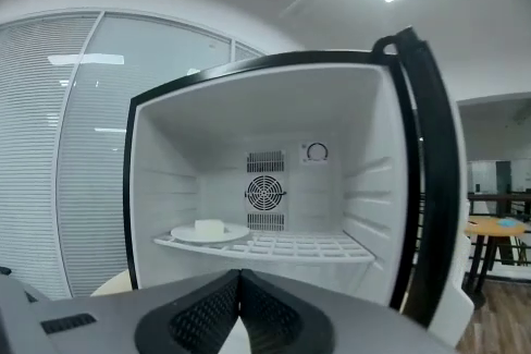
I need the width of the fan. about 0.081 m
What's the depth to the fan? about 0.376 m
